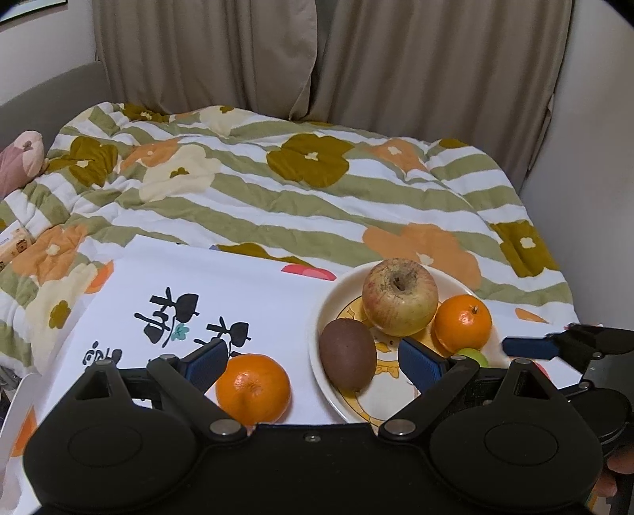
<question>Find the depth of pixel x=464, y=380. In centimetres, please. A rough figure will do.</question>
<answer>Pixel x=464, y=380 is at a depth of 8 cm.</answer>
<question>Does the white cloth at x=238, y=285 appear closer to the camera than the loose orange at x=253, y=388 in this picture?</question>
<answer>no</answer>
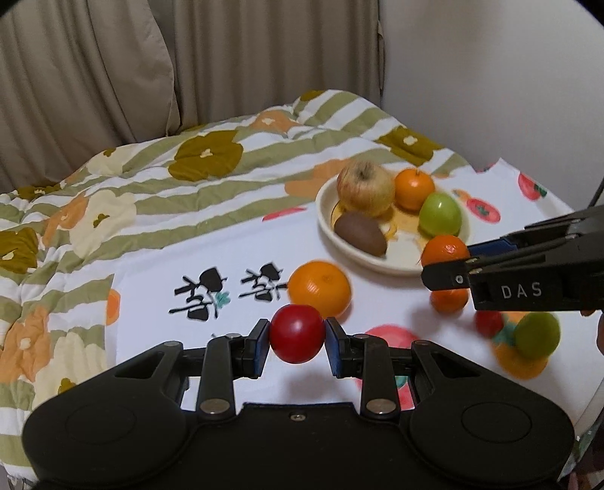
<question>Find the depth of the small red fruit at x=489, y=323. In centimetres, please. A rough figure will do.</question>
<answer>The small red fruit at x=489, y=323 is at a depth of 24 cm.</answer>
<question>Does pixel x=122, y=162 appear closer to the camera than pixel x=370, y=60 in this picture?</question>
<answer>yes</answer>
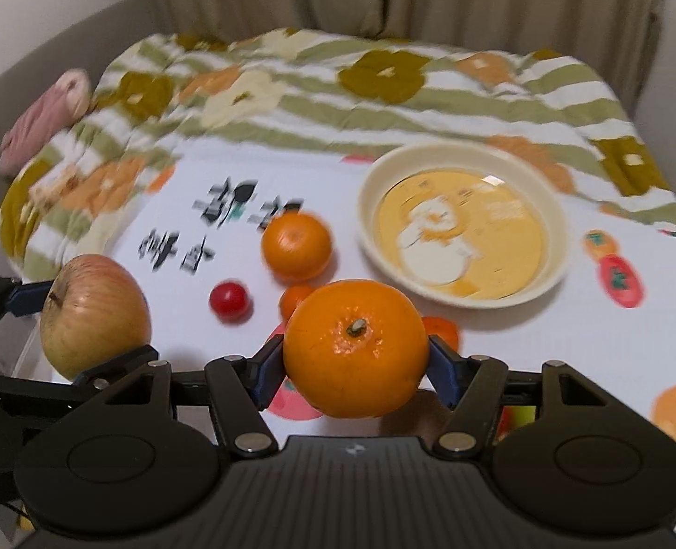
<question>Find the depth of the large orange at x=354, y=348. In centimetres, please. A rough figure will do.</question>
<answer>The large orange at x=354, y=348 is at a depth of 11 cm.</answer>
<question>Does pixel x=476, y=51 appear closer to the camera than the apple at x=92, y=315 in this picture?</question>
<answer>no</answer>
